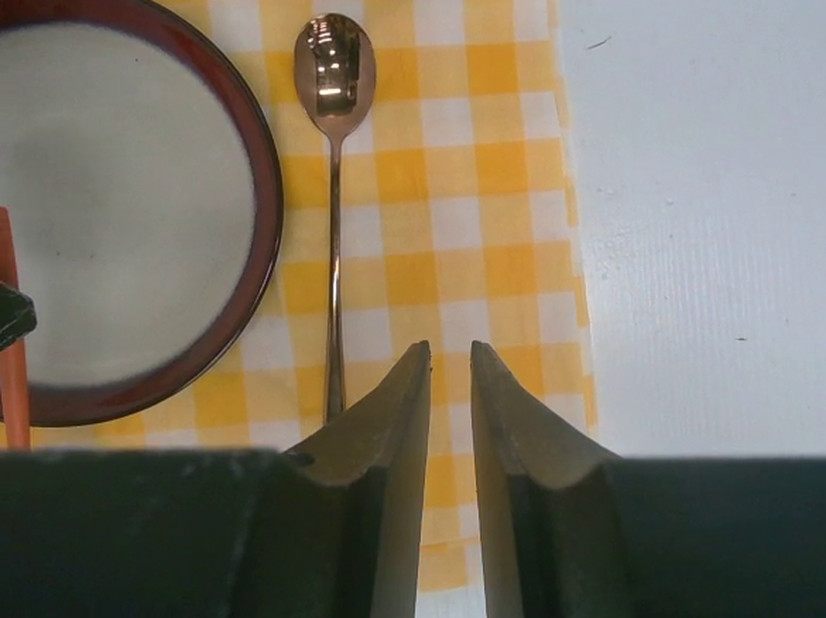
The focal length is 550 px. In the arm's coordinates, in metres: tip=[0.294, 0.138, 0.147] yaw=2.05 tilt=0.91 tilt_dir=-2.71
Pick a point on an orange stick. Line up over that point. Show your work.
Orange stick: at (14, 376)
Where the gripper would land: (435, 331)
Offset right in the image ≈ -0.161 m
Offset up in the image ≈ -0.012 m
Image right, in the arm's axes = (cos(yaw), sin(yaw)) = (cos(2.05), sin(2.05)) = (-0.461, 0.887)
Image up, in the arm's axes = (-sin(yaw), cos(yaw)) = (-0.887, -0.461)
Move = offset right × image right + offset up × image up = -0.161 × (-0.461, 0.887) + (-0.012) × (-0.887, -0.461) = (0.085, -0.137) m
Goal = tip + move = (0.294, 0.138) + (0.085, -0.137) = (0.379, 0.001) m
Distance to move = √(0.085² + (-0.137)²) = 0.161 m
Lined up before moving (within 0.02 m)? 0.161 ≥ 0.02, so no
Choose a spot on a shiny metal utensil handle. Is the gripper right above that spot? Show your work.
Shiny metal utensil handle: at (333, 322)
Where the gripper would land: (435, 331)
Offset right in the image ≈ -0.050 m
Offset up in the image ≈ 0.006 m
Image right, in the arm's axes = (cos(yaw), sin(yaw)) = (cos(2.05), sin(2.05)) = (-0.461, 0.887)
Image up, in the arm's axes = (-sin(yaw), cos(yaw)) = (-0.887, -0.461)
Move = offset right × image right + offset up × image up = -0.050 × (-0.461, 0.887) + 0.006 × (-0.887, -0.461) = (0.018, -0.047) m
Goal = tip + move = (0.294, 0.138) + (0.018, -0.047) = (0.312, 0.091) m
Distance to move = √(0.018² + (-0.047)²) = 0.050 m
Lined up (within 0.02 m)? 0.050 ≥ 0.02, so no
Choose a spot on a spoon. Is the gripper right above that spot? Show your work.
Spoon: at (333, 51)
Where the gripper would land: (435, 331)
Offset right in the image ≈ -0.047 m
Offset up in the image ≈ 0.129 m
Image right, in the arm's axes = (cos(yaw), sin(yaw)) = (cos(2.05), sin(2.05)) = (-0.461, 0.887)
Image up, in the arm's axes = (-sin(yaw), cos(yaw)) = (-0.887, -0.461)
Move = offset right × image right + offset up × image up = -0.047 × (-0.461, 0.887) + 0.129 × (-0.887, -0.461) = (-0.093, -0.101) m
Goal = tip + move = (0.294, 0.138) + (-0.093, -0.101) = (0.201, 0.037) m
Distance to move = √((-0.093)² + (-0.101)²) = 0.137 m
Lined up (within 0.02 m)? 0.137 ≥ 0.02, so no
